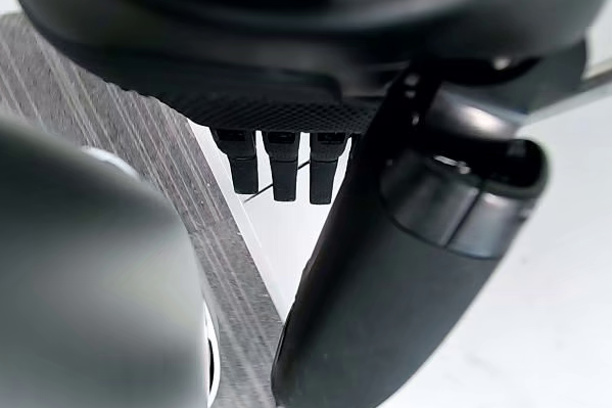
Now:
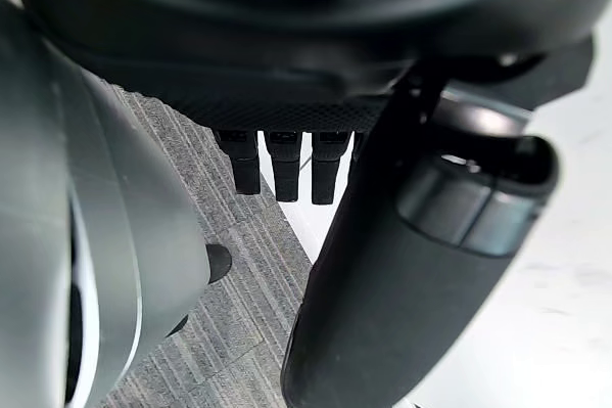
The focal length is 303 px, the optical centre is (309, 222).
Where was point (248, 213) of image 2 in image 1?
[201, 226]
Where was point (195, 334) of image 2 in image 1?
hidden
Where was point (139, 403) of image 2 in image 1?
out of view
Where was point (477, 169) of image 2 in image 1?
on the gripper
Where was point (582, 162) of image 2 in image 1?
hidden
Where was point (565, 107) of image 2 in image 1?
hidden
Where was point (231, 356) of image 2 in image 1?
hidden
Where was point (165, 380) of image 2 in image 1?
hidden
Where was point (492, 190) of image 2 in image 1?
on the gripper
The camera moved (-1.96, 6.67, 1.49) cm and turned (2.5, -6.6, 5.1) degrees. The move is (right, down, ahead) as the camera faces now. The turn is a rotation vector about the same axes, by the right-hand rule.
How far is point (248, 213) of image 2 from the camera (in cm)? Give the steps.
In image 1: (201, 226)
Lens distortion: small
With the camera's turn undone = (201, 226) rotated by (-2.5, 6.6, -5.1) degrees = (240, 247)
Disparity in y = 247 - 213 = 34 px
Pixels from centre = 247 - 222 = 25 px
Depth = (focal length * move down - pixels from centre * move ahead) / disparity = (303 * 6.67 - 25 * 1.49) / 34 = (2021.01 - 37.25) / 34 = 1983.76 / 34 = 58.3 cm
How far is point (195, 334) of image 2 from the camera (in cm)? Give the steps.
In image 1: hidden, so can't triangulate
Depth: about 52.3 cm
